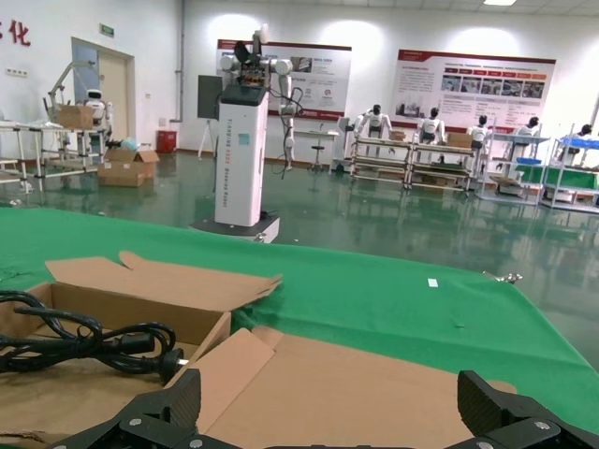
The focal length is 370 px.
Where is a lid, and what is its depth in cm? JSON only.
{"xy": [231, 285], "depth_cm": 59.9}
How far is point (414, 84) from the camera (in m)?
6.40
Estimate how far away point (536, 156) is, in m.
5.82
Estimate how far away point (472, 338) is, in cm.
51.7
